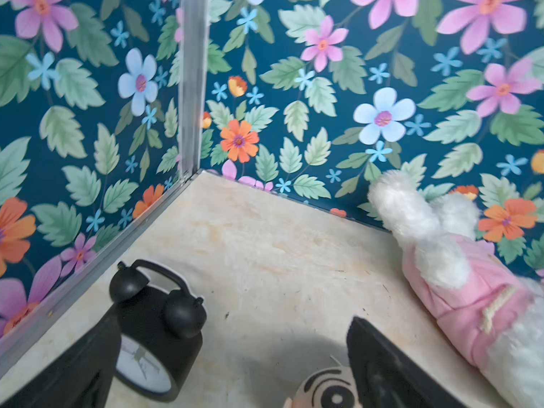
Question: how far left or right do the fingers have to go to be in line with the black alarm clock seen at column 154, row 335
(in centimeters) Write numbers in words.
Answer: Left by six centimetres.

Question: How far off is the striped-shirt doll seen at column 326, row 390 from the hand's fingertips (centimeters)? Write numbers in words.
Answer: Fourteen centimetres.

